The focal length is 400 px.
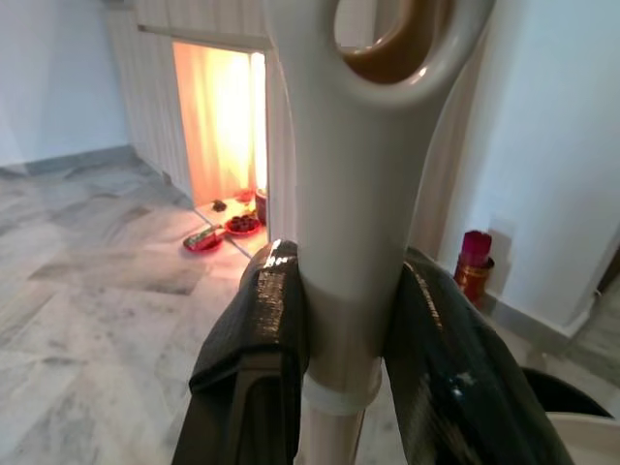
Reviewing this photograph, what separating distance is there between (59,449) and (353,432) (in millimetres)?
1102

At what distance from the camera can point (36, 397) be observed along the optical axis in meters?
1.03

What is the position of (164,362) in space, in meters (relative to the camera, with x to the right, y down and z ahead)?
(-0.429, 0.371, 1.126)

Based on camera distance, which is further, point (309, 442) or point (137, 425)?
point (137, 425)

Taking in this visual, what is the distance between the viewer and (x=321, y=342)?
8.3 cm

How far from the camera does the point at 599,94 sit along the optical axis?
91.3 centimetres

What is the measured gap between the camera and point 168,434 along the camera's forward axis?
0.95 m

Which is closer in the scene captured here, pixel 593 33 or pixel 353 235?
pixel 353 235

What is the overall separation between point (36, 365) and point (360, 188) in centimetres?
136.4

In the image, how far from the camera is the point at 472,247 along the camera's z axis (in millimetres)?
1151

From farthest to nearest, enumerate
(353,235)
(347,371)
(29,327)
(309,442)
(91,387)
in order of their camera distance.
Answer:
(29,327), (91,387), (309,442), (347,371), (353,235)

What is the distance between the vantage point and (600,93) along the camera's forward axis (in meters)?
0.91

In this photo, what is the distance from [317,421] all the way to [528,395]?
0.206ft

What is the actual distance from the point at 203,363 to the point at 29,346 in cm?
140.8

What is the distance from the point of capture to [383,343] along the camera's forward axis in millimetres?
86

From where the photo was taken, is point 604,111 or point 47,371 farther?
point 47,371

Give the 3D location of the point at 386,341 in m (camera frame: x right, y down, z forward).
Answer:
(0.016, 0.024, 0.086)

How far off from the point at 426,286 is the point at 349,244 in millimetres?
18

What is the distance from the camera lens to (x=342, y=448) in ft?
0.39

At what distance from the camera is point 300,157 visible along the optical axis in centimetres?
6.4

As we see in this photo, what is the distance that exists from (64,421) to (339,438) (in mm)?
1141

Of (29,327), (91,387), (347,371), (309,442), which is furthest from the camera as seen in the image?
(29,327)

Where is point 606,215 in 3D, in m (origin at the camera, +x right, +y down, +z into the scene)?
(0.725, -0.045, 0.970)
